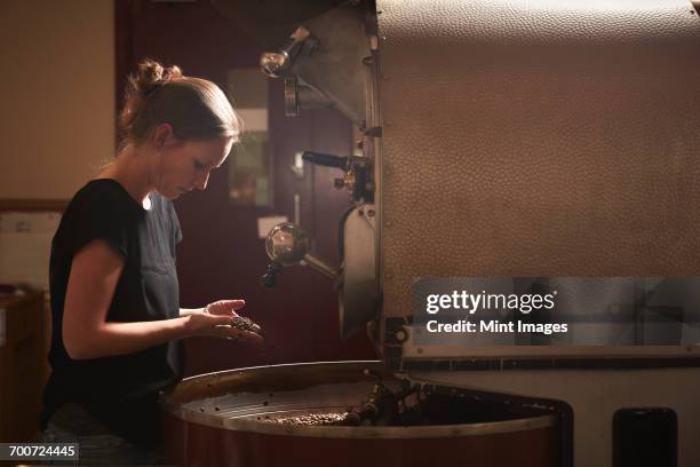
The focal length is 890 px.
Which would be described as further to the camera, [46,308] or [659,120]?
[46,308]

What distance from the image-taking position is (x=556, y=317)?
1360mm

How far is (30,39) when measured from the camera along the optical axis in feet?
13.1

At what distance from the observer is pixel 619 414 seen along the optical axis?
138 cm

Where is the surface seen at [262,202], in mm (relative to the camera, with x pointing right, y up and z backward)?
(-400, 144, -4070)

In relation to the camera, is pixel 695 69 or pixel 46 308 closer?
pixel 695 69

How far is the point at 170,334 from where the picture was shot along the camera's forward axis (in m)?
1.45

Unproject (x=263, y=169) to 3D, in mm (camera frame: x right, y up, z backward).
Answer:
(-395, 290, -4070)

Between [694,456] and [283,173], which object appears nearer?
[694,456]

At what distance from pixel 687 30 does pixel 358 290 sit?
67 cm

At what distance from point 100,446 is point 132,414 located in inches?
2.9

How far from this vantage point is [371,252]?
4.58ft

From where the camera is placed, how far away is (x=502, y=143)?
134 cm

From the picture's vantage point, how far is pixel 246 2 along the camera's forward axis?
1.54 metres

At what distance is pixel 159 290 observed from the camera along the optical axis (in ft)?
5.06

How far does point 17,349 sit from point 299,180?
55.2 inches

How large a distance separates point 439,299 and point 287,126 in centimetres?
281

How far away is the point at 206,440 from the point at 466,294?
17.8 inches

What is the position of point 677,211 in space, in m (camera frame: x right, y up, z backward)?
(0.50, 0.03, -1.36)

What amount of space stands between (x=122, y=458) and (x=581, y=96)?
37.3 inches

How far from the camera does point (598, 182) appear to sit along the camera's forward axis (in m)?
1.35
